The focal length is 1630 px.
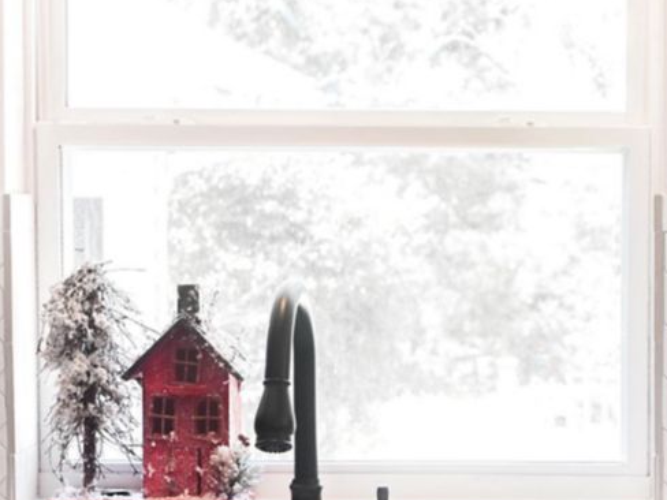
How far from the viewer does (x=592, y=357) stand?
247cm

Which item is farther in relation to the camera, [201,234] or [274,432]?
[201,234]

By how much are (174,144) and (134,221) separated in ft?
0.45

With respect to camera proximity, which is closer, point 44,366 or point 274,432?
point 274,432

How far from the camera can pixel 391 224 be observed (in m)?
2.47

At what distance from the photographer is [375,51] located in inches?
97.6

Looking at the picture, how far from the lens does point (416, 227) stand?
8.11 feet

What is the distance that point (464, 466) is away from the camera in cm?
246

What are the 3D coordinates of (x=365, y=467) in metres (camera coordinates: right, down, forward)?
(0.05, 0.33, 2.46)

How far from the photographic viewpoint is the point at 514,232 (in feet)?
8.10

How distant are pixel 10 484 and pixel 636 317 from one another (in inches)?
37.9

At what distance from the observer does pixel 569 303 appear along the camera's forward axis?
2.47m

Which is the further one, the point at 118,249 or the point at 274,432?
the point at 118,249

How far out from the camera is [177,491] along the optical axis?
2.37 m

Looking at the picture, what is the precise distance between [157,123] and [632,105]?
0.72 meters

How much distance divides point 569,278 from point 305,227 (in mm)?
407

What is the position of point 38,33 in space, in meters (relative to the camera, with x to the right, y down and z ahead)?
(-0.45, -0.33, 2.49)

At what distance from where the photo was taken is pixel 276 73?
2.49 meters

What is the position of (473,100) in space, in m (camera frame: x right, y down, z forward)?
(0.21, -0.23, 2.48)

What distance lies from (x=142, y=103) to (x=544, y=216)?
0.64m

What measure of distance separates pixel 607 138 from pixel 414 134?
29cm
